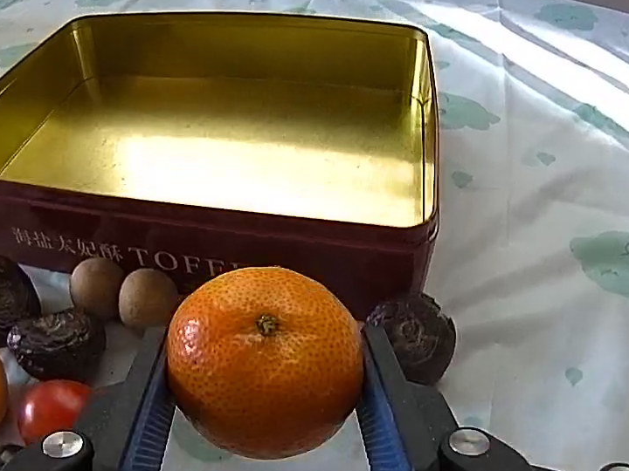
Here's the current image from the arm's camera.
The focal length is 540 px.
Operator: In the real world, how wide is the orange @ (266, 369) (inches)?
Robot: Roughly 1.5 inches.
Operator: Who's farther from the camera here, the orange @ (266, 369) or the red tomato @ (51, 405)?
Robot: The red tomato.
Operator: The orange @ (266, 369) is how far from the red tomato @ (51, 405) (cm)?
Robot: Roughly 9.9 centimeters.
